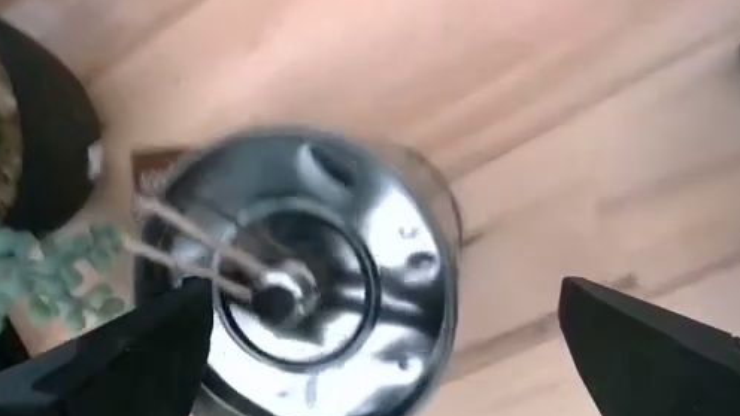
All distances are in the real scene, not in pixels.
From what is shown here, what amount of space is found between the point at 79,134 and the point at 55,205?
2.8 centimetres

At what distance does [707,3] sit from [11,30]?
238mm

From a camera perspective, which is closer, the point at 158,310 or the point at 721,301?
the point at 158,310

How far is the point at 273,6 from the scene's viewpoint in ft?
0.620

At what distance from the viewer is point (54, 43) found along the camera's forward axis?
20.6 cm

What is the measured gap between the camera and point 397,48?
18.3 centimetres

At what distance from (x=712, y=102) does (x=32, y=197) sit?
0.232 metres

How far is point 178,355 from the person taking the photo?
85mm

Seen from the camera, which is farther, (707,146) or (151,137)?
(151,137)

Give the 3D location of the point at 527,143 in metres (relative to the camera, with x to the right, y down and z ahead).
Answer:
(0.057, -0.023, 0.178)

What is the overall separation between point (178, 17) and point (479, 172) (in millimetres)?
137

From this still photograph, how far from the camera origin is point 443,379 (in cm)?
19.1

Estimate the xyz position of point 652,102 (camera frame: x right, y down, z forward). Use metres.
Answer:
(0.097, -0.036, 0.170)

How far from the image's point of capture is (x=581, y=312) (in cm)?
10.1

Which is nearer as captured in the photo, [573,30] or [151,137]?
[573,30]

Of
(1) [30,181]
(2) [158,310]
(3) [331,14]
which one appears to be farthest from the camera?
(3) [331,14]

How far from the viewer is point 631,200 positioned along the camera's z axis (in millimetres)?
174

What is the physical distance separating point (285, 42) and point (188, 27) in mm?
42

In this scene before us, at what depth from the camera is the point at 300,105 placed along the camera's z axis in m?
0.191

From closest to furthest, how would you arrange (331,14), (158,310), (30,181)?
1. (158,310)
2. (30,181)
3. (331,14)

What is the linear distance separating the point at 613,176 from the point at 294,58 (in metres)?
0.126

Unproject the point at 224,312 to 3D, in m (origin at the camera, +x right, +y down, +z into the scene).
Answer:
(-0.041, 0.029, 0.134)

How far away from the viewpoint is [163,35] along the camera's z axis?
7.78 inches
